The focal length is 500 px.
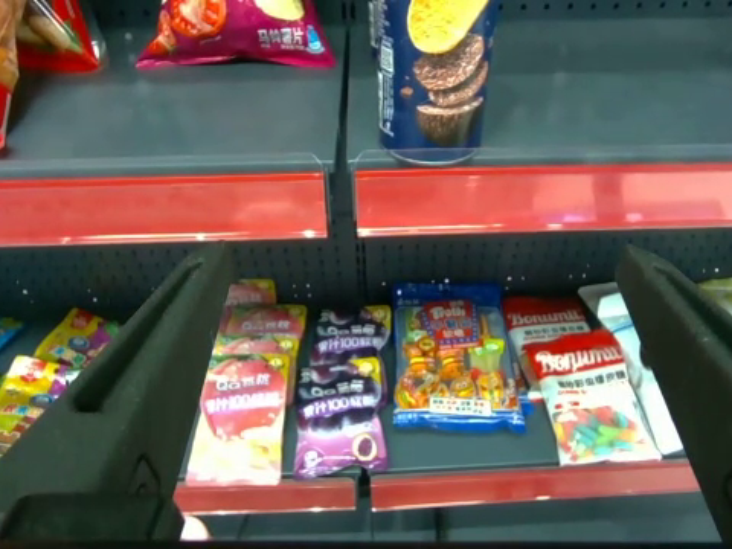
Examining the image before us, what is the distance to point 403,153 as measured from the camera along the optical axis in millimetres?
295

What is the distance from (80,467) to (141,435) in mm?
12

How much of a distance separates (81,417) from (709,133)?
37.5cm

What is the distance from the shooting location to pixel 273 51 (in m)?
0.428

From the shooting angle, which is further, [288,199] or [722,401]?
[288,199]

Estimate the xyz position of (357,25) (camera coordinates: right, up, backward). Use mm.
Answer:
(-8, 262, -530)

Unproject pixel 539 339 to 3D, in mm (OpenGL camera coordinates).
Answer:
(235, -88, -668)

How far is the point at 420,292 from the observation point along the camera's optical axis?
2.440 ft

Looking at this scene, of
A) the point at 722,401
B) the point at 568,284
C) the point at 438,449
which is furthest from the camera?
the point at 568,284

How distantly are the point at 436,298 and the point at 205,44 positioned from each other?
452 millimetres

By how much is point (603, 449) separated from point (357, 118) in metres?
0.491

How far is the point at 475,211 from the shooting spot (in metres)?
0.300

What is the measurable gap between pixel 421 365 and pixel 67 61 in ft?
1.609

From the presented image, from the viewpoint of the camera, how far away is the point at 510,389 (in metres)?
0.621

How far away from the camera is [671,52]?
445 millimetres

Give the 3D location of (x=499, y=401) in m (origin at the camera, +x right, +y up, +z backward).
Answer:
(0.165, -0.157, -0.608)

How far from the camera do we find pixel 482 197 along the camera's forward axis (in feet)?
0.977

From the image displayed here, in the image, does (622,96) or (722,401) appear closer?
(722,401)

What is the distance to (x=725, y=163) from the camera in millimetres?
293

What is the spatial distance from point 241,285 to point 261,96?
0.416 meters

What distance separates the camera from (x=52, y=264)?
808 mm

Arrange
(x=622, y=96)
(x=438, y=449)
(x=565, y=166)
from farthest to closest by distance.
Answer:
1. (x=438, y=449)
2. (x=622, y=96)
3. (x=565, y=166)
